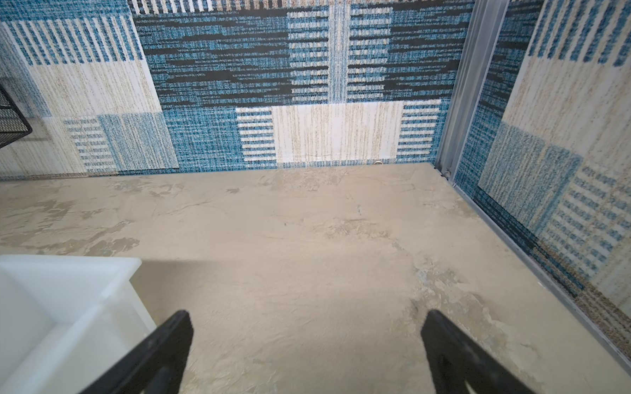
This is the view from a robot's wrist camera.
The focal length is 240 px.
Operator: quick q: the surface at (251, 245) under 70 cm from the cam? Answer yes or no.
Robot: Yes.
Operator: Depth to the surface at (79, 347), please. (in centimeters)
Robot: About 13.8 cm.
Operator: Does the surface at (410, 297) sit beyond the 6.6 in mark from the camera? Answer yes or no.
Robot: Yes.
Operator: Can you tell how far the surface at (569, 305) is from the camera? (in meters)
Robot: About 0.252 m.
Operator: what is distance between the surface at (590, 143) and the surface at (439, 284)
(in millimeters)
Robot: About 209 mm.
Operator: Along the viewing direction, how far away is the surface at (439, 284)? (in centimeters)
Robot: About 26.2 cm.
